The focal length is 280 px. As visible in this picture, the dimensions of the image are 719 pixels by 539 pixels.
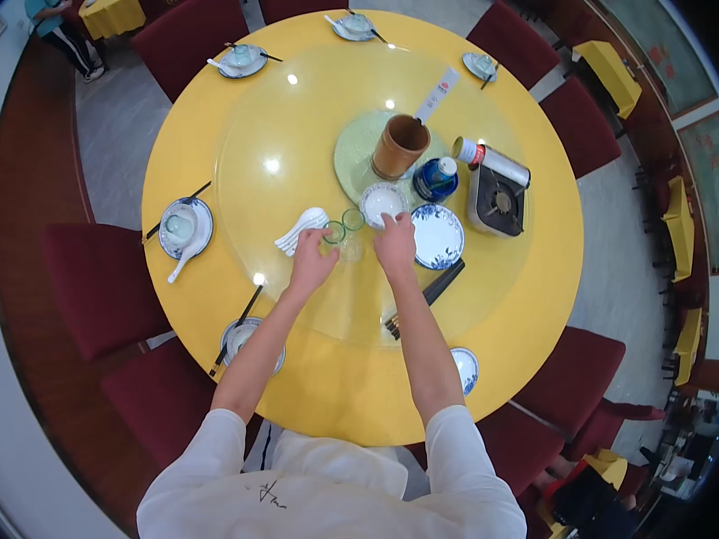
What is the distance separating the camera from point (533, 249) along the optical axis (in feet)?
2.466

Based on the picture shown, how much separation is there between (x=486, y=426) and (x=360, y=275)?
64.8 cm

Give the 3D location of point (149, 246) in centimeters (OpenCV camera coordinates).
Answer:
(-55.4, -5.9, 58.0)

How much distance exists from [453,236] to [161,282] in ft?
2.507

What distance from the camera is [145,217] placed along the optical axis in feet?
1.918

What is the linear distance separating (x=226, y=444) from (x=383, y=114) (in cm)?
80.7

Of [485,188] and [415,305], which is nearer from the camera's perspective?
[415,305]

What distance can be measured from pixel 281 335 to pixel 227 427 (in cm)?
17.8

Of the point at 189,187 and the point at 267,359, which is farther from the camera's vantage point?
the point at 189,187

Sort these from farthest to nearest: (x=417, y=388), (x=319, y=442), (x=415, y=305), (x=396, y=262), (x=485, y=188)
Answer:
(x=485, y=188) → (x=319, y=442) → (x=396, y=262) → (x=415, y=305) → (x=417, y=388)

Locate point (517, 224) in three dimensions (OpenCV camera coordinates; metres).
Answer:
(0.419, -0.114, 0.640)

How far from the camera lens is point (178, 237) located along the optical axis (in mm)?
576

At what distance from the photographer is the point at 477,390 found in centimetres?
72.3

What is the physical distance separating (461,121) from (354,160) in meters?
0.465

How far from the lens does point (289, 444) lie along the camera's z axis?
1.841 ft

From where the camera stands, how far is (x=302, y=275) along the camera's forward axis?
478 mm

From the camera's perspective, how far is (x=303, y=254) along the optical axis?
19.57 inches

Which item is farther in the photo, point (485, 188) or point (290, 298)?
point (485, 188)

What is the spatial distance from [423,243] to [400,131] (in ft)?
0.896

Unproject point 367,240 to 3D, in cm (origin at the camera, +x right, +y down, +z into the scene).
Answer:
(2.0, -7.2, 68.3)

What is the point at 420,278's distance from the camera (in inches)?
27.14

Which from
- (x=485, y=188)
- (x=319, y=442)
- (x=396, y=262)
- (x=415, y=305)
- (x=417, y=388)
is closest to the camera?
(x=417, y=388)

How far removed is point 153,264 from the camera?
585mm
